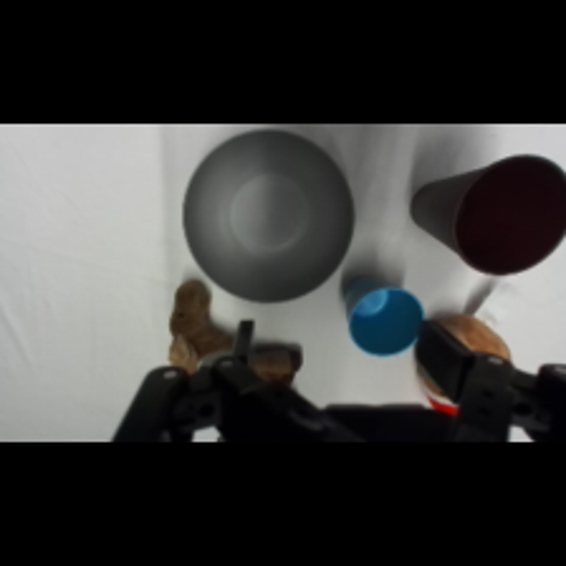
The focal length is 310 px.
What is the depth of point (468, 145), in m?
0.341
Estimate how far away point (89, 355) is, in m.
0.429
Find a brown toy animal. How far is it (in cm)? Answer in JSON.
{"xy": [203, 332], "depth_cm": 37.6}
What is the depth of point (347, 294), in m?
0.370
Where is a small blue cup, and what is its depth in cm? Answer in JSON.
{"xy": [385, 319], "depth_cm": 37.9}
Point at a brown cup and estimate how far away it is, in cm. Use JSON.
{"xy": [499, 216], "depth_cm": 30.2}
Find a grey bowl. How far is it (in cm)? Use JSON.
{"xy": [269, 216], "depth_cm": 36.4}
